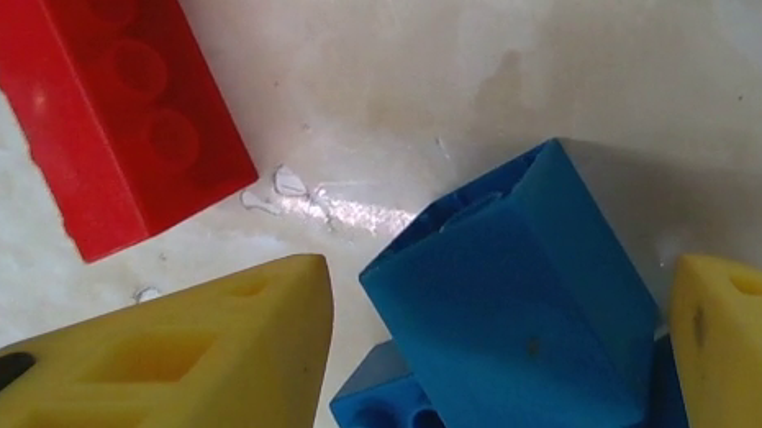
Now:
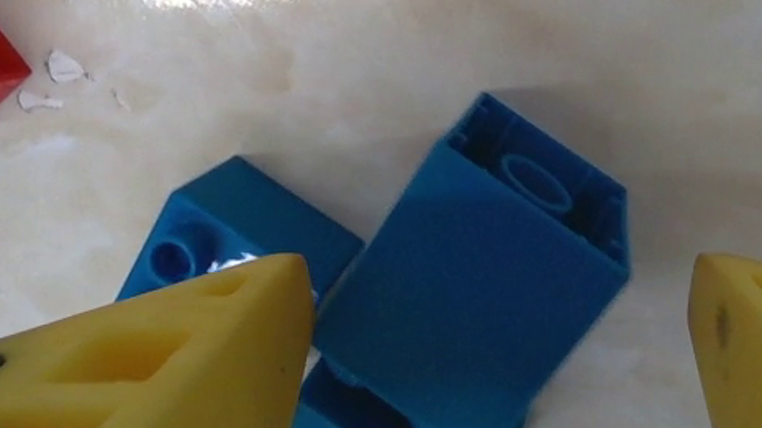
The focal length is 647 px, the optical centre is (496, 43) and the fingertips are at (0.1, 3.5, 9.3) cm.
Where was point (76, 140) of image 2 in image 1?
[284, 244]
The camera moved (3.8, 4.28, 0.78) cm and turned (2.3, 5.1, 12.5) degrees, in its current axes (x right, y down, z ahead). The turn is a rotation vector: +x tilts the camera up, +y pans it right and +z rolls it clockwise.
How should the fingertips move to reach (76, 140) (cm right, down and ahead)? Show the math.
In image 1: (284, 244)
Lens distortion: small
Without the rotation = (284, 244) rotated by (-2.3, -5.1, -12.5) degrees = (269, 329)
Shift in x = 269 - 76 = 193 px
Pixels from centre = 269 - 496 = -227 px
Depth = (focal length · move right - pixels from centre · move ahead) / shift = (647 · 3.8 - (-227) · 0.78) / 193 = (2458.6 - (-177.06)) / 193 = 2635.66 / 193 = 13.7 cm
Right of the camera = (x - centre x) · depth / focal length = (76 - 496) · 13.7 / 647 = -8.9 cm
Down from the camera = (y - centre y) · depth / focal length = (140 - 43) · 13.7 / 647 = 2.1 cm
From the fingertips = (right, down, depth) - fingertips = (-8.9, 2.1, 13.7) - (0.1, 3.5, 9.3) = (-9.0, -1.4, 4.4) cm
Would the fingertips close on that exact spot? no
